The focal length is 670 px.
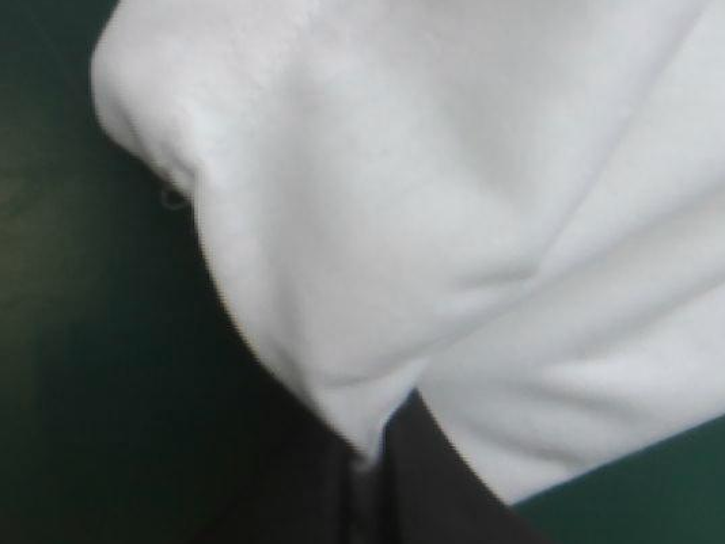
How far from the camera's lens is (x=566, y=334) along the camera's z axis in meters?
0.125

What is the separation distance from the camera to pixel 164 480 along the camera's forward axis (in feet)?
0.400

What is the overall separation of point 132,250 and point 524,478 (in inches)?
3.30

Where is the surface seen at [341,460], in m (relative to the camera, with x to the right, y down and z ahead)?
(-0.003, 0.025, 0.090)

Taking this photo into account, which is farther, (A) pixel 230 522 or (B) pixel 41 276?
(B) pixel 41 276

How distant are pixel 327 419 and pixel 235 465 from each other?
3.3 centimetres

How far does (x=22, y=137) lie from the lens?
0.104m

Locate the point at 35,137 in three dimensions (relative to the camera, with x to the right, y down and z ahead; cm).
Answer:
(-5.1, -2.1, 10.4)

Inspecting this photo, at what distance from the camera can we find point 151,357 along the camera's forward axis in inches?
4.54

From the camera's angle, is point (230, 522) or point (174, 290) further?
point (174, 290)

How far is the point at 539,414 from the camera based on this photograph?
0.128 metres

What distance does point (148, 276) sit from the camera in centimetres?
11.1

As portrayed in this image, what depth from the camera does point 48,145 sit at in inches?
4.12

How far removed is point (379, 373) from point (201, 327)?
0.104ft

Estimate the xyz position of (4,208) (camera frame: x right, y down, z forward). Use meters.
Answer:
(-0.056, -0.010, 0.106)

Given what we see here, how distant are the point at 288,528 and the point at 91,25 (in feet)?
0.256

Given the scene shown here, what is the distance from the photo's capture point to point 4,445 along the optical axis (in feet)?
0.385

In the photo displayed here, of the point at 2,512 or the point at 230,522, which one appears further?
the point at 2,512

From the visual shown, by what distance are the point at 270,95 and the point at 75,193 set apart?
0.114ft

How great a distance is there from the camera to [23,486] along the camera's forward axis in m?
0.120

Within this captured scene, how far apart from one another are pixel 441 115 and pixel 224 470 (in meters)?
0.073
